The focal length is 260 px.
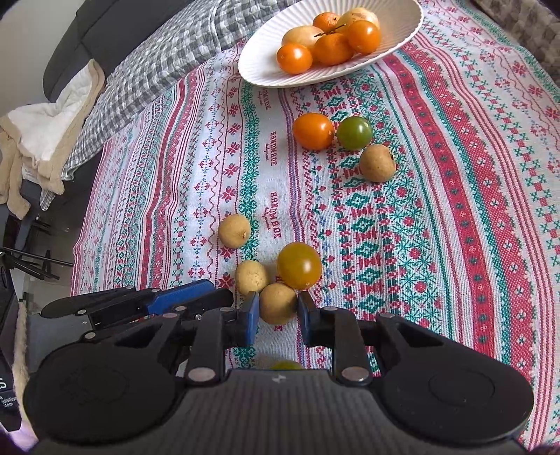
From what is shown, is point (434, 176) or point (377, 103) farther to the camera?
point (377, 103)

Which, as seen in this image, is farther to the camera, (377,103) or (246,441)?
(377,103)

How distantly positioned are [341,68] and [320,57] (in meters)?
0.032

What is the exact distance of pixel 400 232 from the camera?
0.493 ft

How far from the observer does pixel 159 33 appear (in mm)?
566

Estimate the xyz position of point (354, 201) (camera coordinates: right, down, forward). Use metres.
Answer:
(0.052, -0.025, 0.172)

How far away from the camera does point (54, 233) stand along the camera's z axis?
1.964m

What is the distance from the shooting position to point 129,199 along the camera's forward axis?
0.347m

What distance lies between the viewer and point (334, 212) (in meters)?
0.178

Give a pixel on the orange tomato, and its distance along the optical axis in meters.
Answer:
(313, 130), 0.188 meters

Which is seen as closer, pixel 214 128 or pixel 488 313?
pixel 488 313

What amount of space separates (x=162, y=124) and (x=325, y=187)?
318mm

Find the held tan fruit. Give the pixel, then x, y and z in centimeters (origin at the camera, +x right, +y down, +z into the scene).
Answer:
(277,303), at (0.0, 3.5, 13.6)

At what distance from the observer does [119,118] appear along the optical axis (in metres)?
0.477

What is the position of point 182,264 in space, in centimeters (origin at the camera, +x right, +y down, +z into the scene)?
(-9.0, 2.5, 23.4)

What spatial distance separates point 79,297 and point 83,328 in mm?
57

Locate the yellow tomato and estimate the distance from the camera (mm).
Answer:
[299, 266], 159 mm

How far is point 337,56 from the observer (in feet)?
0.627

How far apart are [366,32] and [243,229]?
200 mm

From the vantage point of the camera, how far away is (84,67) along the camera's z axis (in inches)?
28.77
